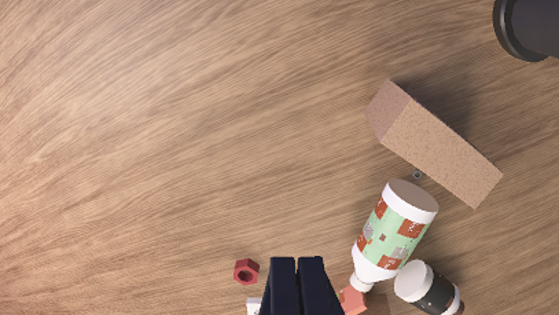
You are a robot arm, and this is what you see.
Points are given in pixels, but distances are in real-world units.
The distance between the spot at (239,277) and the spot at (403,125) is 29.6 centimetres.
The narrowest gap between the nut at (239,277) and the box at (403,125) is 23.7 centimetres.
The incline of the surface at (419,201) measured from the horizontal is 89°.
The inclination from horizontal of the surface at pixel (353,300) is 89°.
